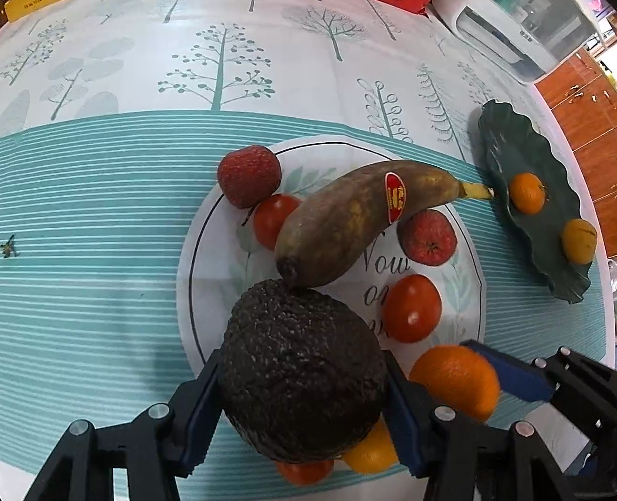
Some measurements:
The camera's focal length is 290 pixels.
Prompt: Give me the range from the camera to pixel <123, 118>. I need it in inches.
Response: 5.8 inches

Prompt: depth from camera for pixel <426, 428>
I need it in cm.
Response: 6.6 centimetres

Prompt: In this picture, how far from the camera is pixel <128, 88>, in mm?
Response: 153 millimetres

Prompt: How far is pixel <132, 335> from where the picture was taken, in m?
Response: 0.115 metres

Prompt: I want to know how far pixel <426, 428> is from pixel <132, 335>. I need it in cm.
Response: 12.9 centimetres

